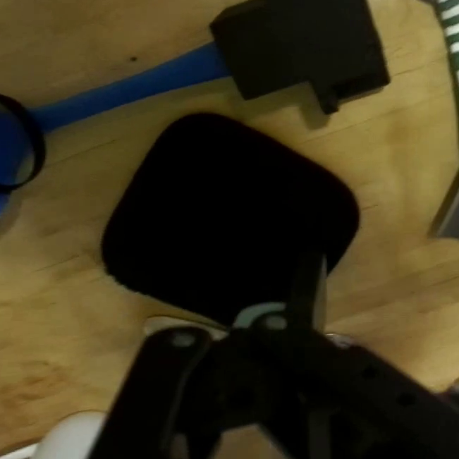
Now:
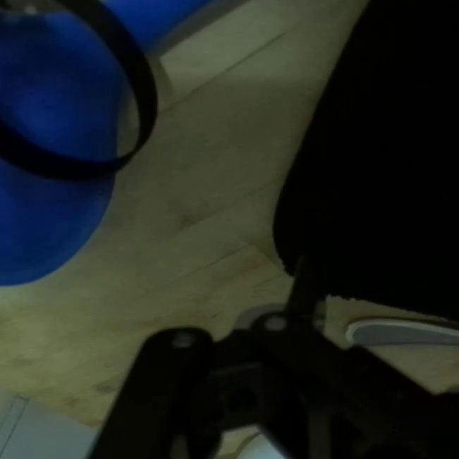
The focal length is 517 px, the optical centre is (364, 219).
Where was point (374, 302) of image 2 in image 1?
[161, 302]
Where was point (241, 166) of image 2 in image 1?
[87, 203]
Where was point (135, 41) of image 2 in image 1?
[39, 130]
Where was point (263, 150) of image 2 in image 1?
[101, 195]
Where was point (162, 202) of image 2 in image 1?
[33, 217]
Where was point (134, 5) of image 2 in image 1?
[42, 114]
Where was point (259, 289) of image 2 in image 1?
[87, 286]
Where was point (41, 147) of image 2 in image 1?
out of view
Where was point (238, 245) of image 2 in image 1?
[77, 252]
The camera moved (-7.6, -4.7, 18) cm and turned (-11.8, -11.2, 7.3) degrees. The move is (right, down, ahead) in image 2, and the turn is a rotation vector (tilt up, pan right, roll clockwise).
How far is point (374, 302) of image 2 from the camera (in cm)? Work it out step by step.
Same point in image 1: (161, 302)
Lens distortion: small
With the camera's turn undone = (161, 302) rotated by (11.8, 11.2, -7.3) degrees = (277, 210)
Parallax in x = 277 - 374 = -97 px
Pixels from centre = 277 - 364 = -87 px
Depth = (focal length * move right - pixels from centre * move ahead) / parallax = (517 * (-7.6) - (-87) * 18) / (-97) = (-3929.2 - (-1566)) / (-97) = -2363.2 / (-97) = 24.4 cm
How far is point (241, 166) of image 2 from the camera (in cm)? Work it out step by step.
Same point in image 1: (87, 203)
Lens distortion: small
With the camera's turn undone = (87, 203) rotated by (11.8, 11.2, -7.3) degrees = (196, 127)
Parallax in x = 196 - 241 = -45 px
Pixels from centre = 196 - 364 = -168 px
Depth = (focal length * move right - pixels from centre * move ahead) / parallax = (517 * (-7.6) - (-168) * 18) / (-45) = (-3929.2 - (-3024)) / (-45) = -905.2 / (-45) = 20.1 cm
